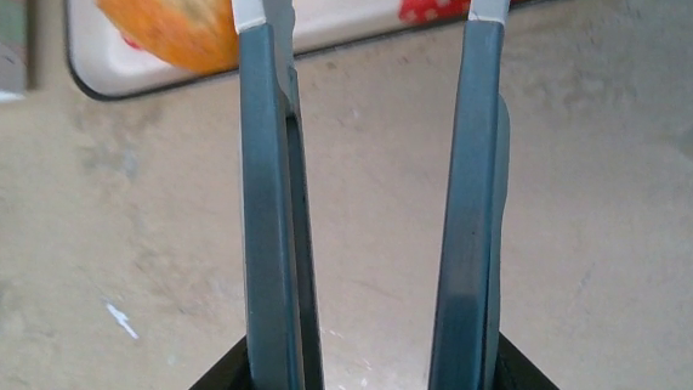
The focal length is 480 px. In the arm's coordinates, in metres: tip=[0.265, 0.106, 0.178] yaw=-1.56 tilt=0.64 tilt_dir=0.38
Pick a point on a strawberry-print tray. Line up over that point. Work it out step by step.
Strawberry-print tray: pixel (367, 3)
Going straight down, the gripper lands at: (455, 278)
Offset right in the image: about -0.045 m
Offset up in the image: about 0.158 m
Image right, in the arm's axes = (cos(yaw), sin(yaw)) = (cos(-1.56), sin(-1.56)) = (0.011, -1.000)
Image up, in the arm's axes = (-sin(yaw), cos(yaw)) = (1.000, 0.011)
Move = offset right * image right + offset up * image up = -0.045 * (0.011, -1.000) + 0.158 * (1.000, 0.011) = (0.158, 0.047) m
New position = tip + move = (0.265, 0.106) + (0.158, 0.047) = (0.423, 0.153) m
Distance to move = sqrt(0.158^2 + 0.047^2) = 0.165 m
Lined up to begin with (within 0.02 m)? 0.165 >= 0.02, so no
